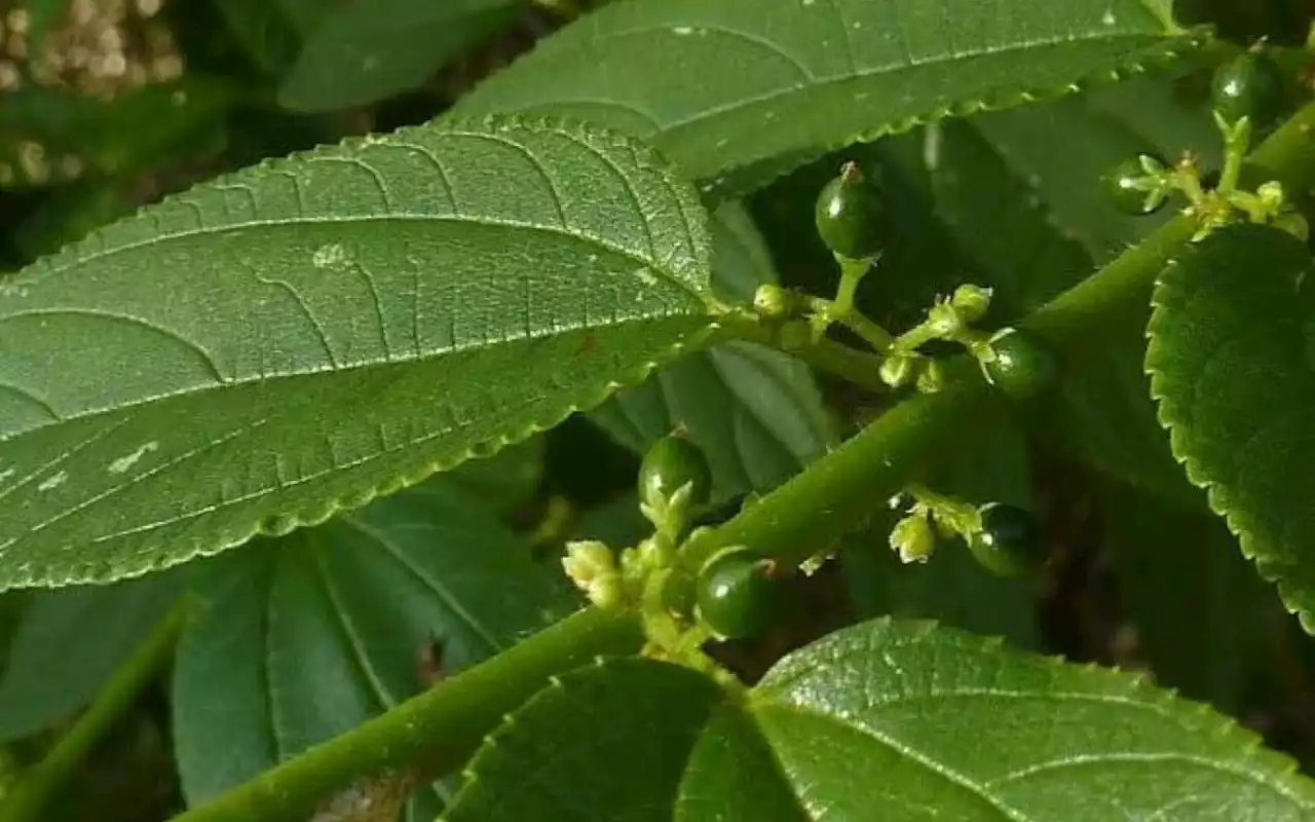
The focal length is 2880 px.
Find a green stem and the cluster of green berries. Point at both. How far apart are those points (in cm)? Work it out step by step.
Green stem: at (427, 722), depth: about 10.9 cm
Cluster of green berries: at (1231, 106), depth: about 12.2 cm
Gap in the image plane: about 4.1 cm
Depth gap = 12.2 - 10.9 = 1.3 cm
Distance = sqrt(gap in the image plane^2 + depth gap^2) = sqrt(4.1^2 + 1.3^2) = 4.3 cm
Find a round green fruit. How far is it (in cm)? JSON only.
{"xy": [853, 215], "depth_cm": 11.4}
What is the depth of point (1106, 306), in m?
0.12
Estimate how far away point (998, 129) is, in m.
0.17
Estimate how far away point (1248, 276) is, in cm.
11.5
